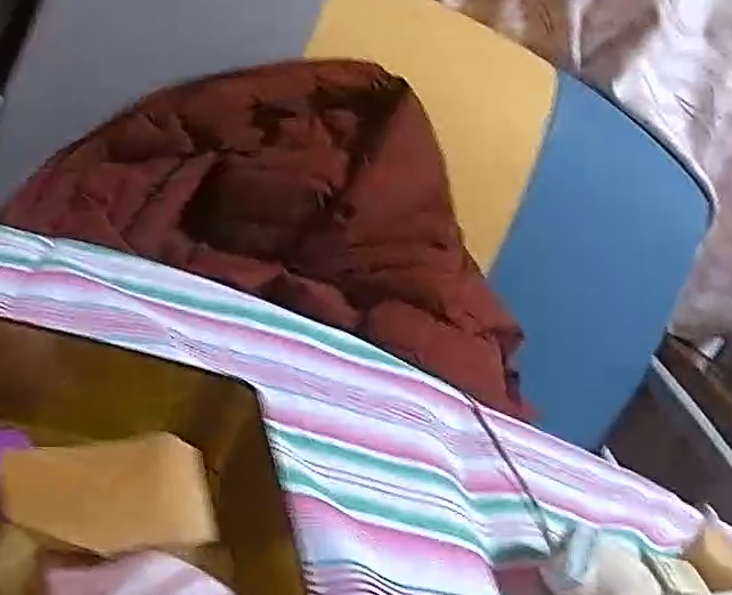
Next, the distance between point [229, 462] and point [301, 571]. Report lengths in m. Number only.
=> 0.100
In this image, is point [503, 488] over 0.6 m away from the camera?
=> No
Work out how far point [503, 488] is from point [184, 230]. Report lengths in m. Number only.
=> 0.614
